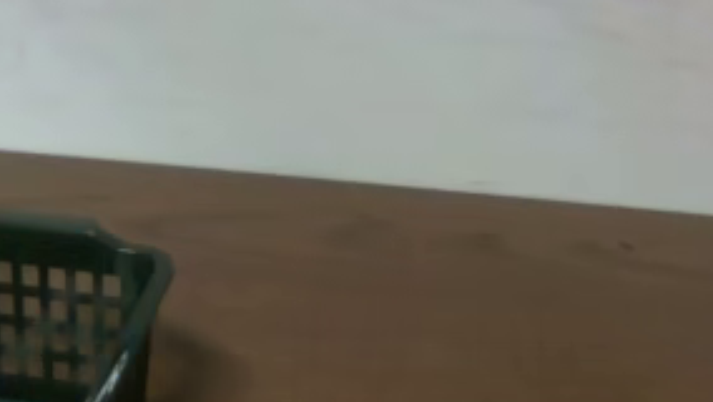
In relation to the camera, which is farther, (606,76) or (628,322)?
(606,76)

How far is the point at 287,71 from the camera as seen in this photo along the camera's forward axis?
0.58 m

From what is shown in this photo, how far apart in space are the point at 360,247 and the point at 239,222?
0.08 meters

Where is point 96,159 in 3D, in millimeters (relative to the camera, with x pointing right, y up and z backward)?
(-200, 32, -613)

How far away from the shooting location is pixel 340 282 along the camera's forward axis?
19.36 inches

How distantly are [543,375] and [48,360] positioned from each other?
9.75 inches

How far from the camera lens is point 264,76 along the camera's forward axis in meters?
0.58

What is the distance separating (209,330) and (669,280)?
296 millimetres

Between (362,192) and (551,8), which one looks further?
(362,192)

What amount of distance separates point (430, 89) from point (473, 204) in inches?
3.59

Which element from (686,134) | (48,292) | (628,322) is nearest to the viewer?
(48,292)

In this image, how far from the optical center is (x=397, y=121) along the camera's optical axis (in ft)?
1.95

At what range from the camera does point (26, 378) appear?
0.35 meters

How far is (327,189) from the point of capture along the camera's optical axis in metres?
0.61

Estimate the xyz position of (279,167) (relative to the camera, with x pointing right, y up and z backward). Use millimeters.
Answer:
(-58, 25, -611)

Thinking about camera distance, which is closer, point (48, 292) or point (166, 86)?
point (48, 292)

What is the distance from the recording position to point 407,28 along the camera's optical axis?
0.57 m

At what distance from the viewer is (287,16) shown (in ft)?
1.85

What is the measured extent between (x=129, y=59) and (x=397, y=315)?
0.896 feet

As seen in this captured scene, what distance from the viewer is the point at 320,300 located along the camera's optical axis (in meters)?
0.47

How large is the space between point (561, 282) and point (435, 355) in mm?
126

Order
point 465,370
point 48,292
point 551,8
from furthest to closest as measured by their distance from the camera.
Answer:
point 551,8 > point 465,370 > point 48,292

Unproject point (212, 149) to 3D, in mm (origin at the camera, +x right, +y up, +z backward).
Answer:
(-109, 38, -606)
